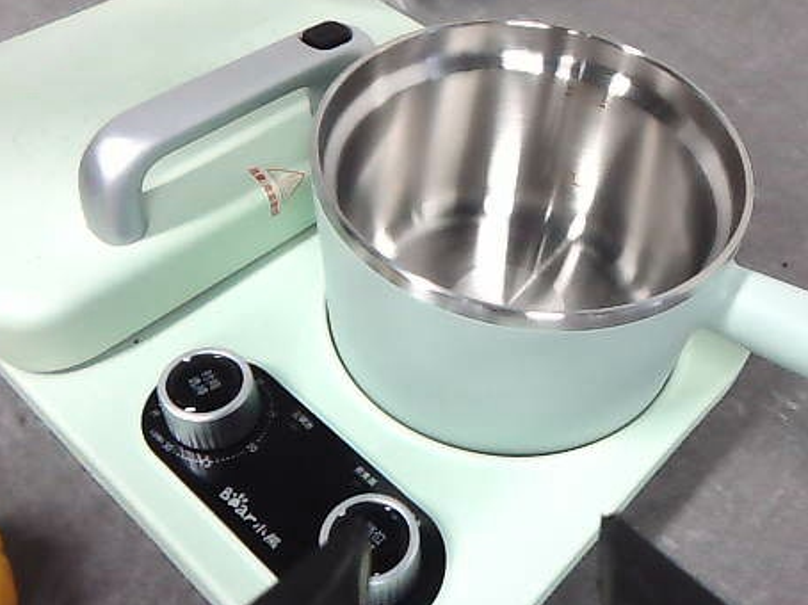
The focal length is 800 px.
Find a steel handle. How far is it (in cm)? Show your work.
Pixel: (303, 61)
Opposite edges: (85, 210), (330, 21)
Apparent span = √((330 − 85)² + (210 − 21)²) = 309 px
True span ≈ 12.8 cm
Distance = focal length × true span / apparent span = 800 × 12.8 / 309 = 33.1 cm
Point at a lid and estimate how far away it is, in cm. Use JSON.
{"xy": [2, 116], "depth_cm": 34.4}
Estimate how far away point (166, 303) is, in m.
0.32
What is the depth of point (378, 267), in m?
0.25
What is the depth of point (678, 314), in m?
0.26
